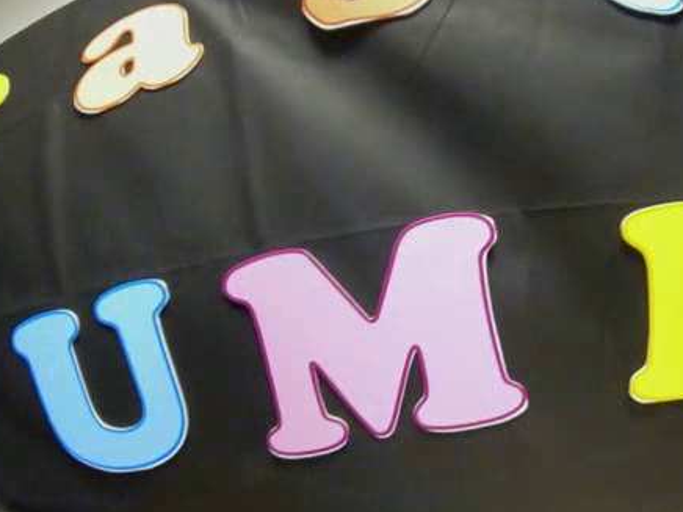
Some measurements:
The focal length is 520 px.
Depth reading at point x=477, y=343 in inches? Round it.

24 inches

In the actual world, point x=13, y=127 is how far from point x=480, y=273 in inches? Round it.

34 inches

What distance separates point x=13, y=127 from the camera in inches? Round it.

30 inches

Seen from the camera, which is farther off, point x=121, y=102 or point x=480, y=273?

Point x=121, y=102

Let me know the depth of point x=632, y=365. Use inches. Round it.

23 inches

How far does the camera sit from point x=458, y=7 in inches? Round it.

27 inches

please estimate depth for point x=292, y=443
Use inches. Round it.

25 inches

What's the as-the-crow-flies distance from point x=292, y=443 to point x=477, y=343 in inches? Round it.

12 inches

